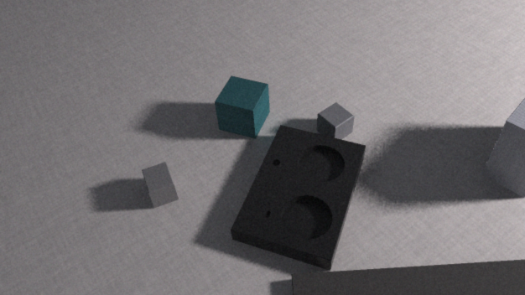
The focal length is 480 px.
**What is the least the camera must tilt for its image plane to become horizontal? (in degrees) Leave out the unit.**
40

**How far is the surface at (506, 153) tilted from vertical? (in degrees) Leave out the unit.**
0

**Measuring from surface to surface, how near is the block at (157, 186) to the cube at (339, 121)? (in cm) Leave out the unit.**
17

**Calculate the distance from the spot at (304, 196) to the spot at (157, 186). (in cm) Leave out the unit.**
14

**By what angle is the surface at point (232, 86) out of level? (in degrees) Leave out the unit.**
0

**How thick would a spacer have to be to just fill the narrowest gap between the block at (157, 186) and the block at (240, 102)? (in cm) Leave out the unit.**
8

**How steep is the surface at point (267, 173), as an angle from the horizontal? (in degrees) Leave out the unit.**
0

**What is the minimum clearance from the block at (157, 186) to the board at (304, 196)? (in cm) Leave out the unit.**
7

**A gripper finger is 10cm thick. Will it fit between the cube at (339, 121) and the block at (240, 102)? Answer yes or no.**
no

